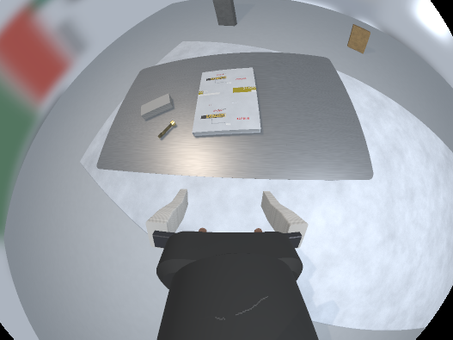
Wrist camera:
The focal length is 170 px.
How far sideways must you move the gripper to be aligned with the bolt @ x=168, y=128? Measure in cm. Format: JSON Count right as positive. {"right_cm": -10.9}
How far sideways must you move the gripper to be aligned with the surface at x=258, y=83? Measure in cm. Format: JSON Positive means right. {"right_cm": 8.4}
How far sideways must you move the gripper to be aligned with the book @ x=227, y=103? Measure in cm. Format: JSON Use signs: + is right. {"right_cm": 1.1}
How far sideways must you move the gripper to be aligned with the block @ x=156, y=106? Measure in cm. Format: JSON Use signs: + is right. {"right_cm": -14.7}
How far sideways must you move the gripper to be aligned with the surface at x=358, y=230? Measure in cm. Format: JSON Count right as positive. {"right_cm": 22.3}
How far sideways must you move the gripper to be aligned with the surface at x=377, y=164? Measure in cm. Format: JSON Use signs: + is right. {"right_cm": 30.4}
